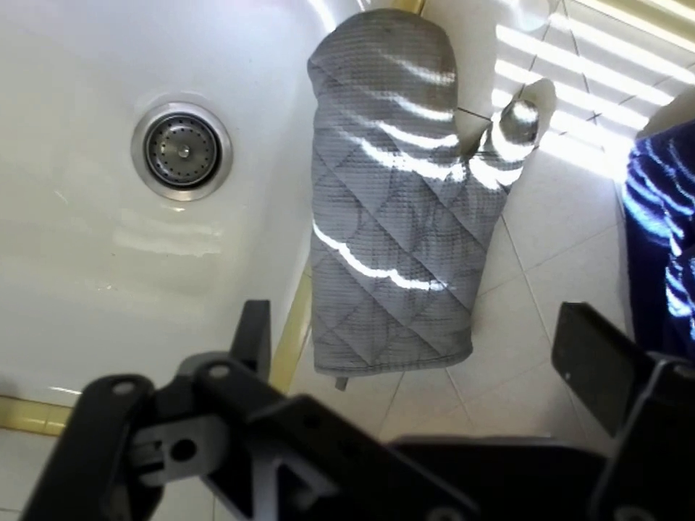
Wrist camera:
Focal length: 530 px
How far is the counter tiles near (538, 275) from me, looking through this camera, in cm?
53.3 cm
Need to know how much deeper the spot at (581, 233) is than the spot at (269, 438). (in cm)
43.5 cm
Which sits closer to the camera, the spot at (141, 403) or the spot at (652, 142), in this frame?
the spot at (141, 403)
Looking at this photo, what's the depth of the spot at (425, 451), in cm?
9.5 cm
